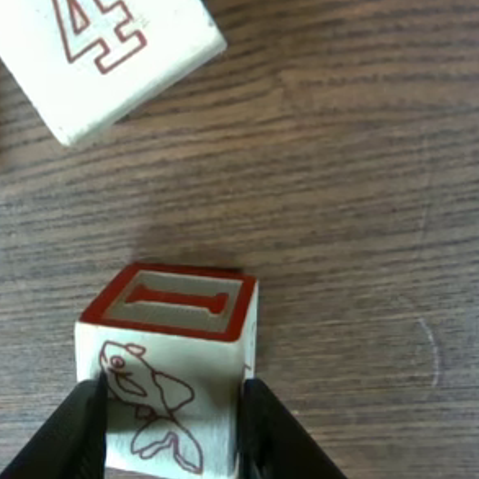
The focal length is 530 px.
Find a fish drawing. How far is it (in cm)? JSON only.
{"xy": [147, 389], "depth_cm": 9.4}
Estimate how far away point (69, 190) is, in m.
0.118
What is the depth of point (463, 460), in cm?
12.4
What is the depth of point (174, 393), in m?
0.093
